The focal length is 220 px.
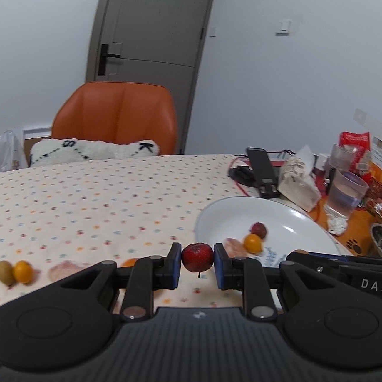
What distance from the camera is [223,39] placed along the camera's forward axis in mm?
1284

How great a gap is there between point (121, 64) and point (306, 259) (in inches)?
64.56

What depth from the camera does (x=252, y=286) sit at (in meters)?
0.075

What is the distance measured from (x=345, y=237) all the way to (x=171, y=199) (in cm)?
35.0

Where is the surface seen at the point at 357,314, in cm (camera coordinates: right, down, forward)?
(5.1, 3.7, 4.4)

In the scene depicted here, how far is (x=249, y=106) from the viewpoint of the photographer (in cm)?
117.7

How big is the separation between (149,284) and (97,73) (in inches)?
64.23

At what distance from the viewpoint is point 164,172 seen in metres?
0.457

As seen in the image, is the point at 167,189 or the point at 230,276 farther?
the point at 167,189

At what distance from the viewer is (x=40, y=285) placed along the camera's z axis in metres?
0.179

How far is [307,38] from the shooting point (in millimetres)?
738

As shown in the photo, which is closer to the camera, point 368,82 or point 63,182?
point 63,182

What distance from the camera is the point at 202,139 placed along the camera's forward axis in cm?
166.3

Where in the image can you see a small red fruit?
(197, 256)

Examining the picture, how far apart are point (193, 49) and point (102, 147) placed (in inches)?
52.09

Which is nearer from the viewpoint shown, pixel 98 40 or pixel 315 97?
pixel 315 97

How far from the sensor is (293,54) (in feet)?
2.756

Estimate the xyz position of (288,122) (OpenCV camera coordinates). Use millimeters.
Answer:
(472, -339, 955)

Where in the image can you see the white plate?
(283, 211)
